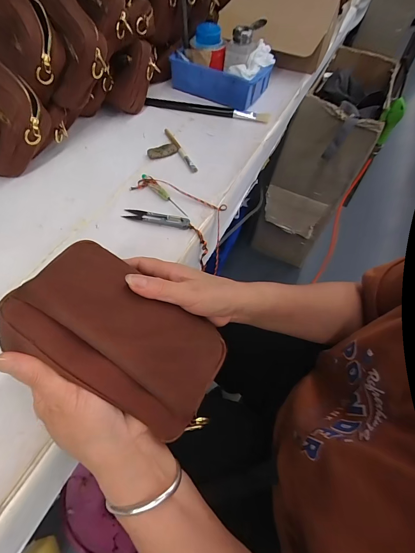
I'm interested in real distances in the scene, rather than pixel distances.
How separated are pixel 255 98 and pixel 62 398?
0.70m

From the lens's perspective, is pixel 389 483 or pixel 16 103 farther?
pixel 16 103

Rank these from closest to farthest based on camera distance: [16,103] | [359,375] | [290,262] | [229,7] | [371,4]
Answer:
[359,375]
[16,103]
[229,7]
[290,262]
[371,4]

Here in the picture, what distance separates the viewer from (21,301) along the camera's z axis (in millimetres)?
232

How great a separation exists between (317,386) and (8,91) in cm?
58.2

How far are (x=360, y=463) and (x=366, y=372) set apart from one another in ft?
0.29

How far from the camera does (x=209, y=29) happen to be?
2.091ft

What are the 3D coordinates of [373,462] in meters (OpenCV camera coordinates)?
(0.119, 0.133, 0.213)

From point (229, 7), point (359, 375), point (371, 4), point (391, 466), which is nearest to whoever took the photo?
point (391, 466)

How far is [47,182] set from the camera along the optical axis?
47.8 centimetres

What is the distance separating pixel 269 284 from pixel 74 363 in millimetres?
220

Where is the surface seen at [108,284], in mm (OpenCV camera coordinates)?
(-91, 7, 274)

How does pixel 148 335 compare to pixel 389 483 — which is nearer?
pixel 389 483

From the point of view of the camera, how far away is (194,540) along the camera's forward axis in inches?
8.69

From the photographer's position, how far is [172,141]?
554 millimetres

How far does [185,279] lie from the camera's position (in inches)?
12.02

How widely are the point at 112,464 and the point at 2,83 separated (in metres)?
0.52

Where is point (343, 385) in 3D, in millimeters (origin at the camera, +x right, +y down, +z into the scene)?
(145, 116, 318)

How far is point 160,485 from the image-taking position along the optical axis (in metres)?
0.23

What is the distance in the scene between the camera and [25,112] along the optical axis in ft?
1.43

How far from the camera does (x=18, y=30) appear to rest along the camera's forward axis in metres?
0.43

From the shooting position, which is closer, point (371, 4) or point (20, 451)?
point (20, 451)

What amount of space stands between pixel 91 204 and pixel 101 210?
2.2cm
